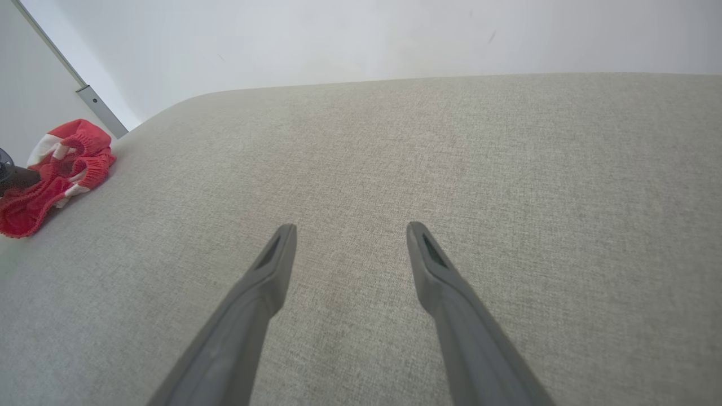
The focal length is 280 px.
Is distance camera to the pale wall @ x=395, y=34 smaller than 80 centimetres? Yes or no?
yes
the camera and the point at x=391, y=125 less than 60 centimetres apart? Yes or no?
yes
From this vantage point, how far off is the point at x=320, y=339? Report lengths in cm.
13.5
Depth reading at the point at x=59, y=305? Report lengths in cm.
20.3
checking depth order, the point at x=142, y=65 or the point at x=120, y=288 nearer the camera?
point at x=120, y=288
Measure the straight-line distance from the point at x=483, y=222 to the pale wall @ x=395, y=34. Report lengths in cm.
43.6
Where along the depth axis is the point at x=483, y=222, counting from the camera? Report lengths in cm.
15.3
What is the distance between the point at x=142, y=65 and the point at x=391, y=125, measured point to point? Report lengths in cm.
88.5
